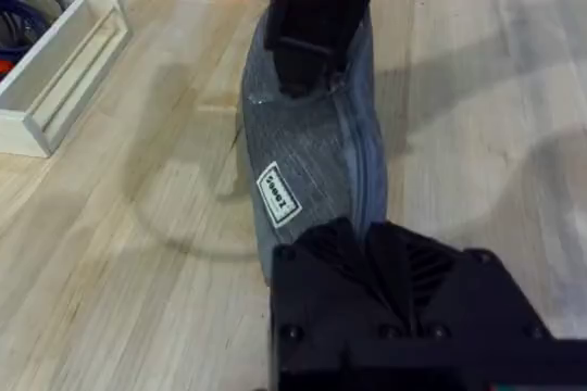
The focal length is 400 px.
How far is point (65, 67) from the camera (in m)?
0.361
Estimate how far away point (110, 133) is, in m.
0.339
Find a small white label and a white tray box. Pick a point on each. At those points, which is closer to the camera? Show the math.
Small white label: at (276, 192), depth ≈ 23.4 cm
White tray box: at (34, 75), depth ≈ 33.9 cm
Depths: 23.4 < 33.9
Closer: small white label
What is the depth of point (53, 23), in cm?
39.0
